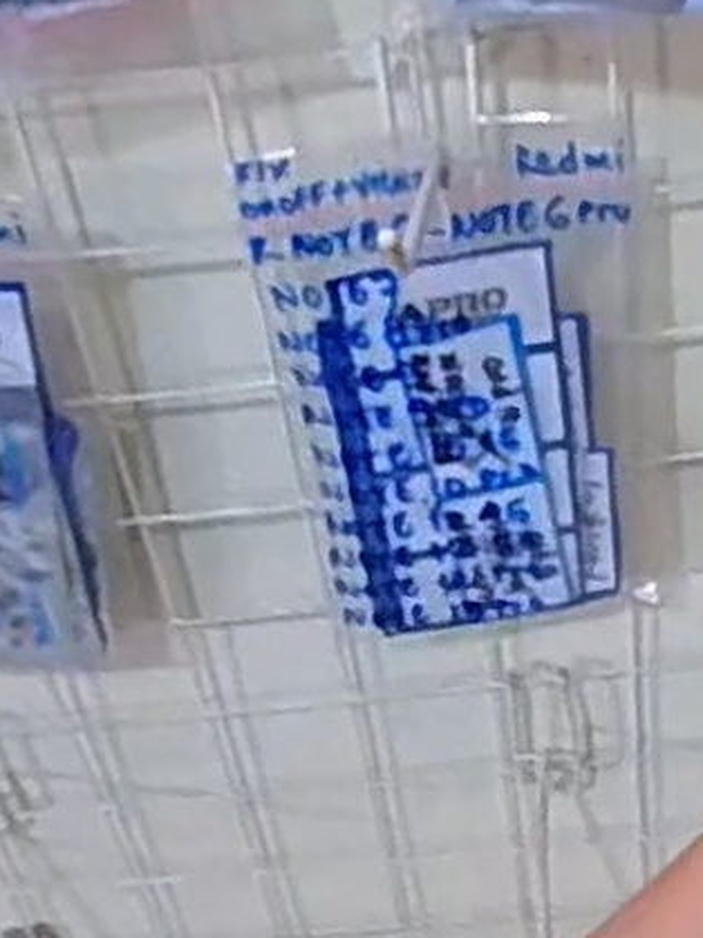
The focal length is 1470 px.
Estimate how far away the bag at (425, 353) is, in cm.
50.9
